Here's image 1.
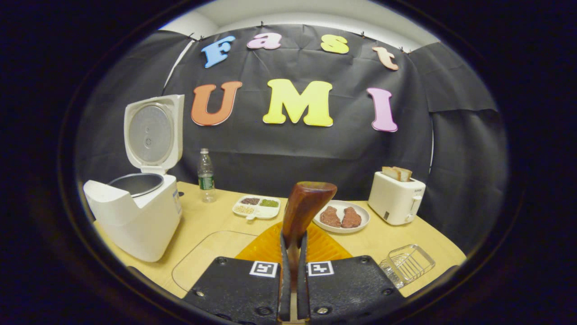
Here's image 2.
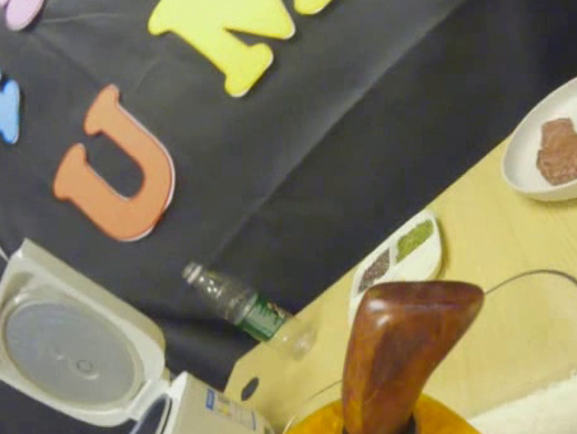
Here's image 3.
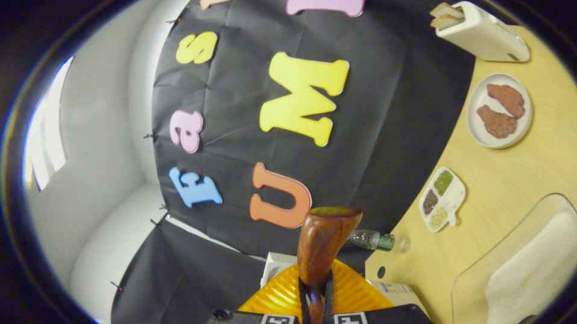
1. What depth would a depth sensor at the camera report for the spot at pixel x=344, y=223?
Around 3.4 inches
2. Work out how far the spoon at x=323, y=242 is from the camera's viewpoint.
Around 3.5 inches
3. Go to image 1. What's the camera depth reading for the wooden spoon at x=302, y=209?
Around 3.6 inches
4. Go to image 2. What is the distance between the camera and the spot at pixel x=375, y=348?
Around 3.5 inches
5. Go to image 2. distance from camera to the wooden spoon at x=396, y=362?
Around 3.4 inches
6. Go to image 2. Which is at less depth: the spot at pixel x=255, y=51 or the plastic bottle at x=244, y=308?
The plastic bottle at x=244, y=308
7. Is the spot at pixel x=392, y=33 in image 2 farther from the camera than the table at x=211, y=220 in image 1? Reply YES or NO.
YES
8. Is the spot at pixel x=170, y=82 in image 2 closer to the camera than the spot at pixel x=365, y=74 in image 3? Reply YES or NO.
NO
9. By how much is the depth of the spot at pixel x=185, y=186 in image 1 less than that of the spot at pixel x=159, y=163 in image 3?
18.7 inches
